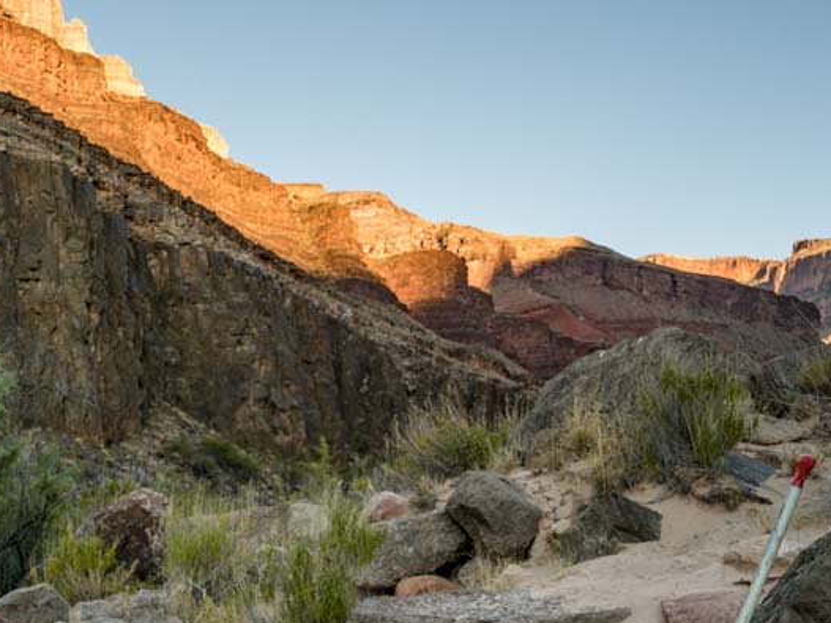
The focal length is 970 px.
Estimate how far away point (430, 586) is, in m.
5.113
